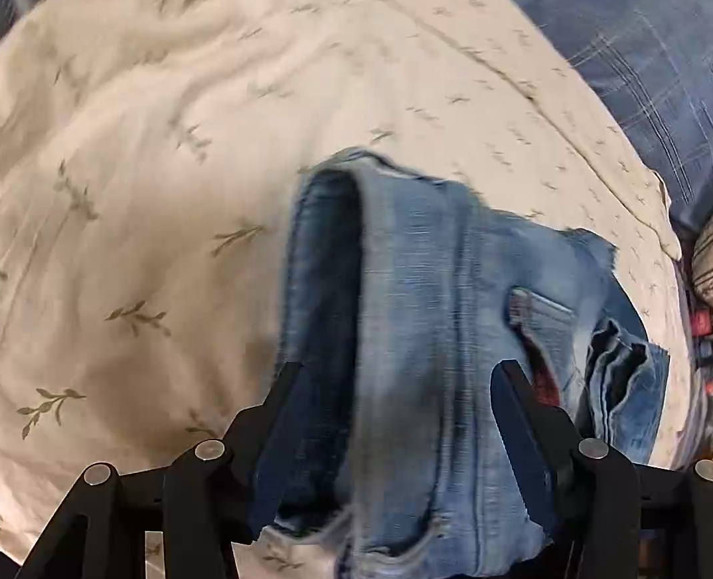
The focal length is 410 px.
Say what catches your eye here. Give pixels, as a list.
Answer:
- folded jeans [447,343]
- sheet [129,210]

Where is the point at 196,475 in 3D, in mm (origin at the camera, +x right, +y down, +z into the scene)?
(-32, 37, 71)

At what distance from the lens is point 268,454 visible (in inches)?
3.21

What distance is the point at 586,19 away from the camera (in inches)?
17.20

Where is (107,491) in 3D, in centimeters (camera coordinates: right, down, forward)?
(-5.1, 4.1, 6.4)

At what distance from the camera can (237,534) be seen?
68mm

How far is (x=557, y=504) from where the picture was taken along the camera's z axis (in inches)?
2.58

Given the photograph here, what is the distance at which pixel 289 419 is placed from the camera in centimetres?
9.5

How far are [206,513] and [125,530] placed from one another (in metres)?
0.021

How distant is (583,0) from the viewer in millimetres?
412

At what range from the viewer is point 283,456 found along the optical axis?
88 millimetres

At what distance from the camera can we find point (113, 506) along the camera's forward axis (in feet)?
0.202
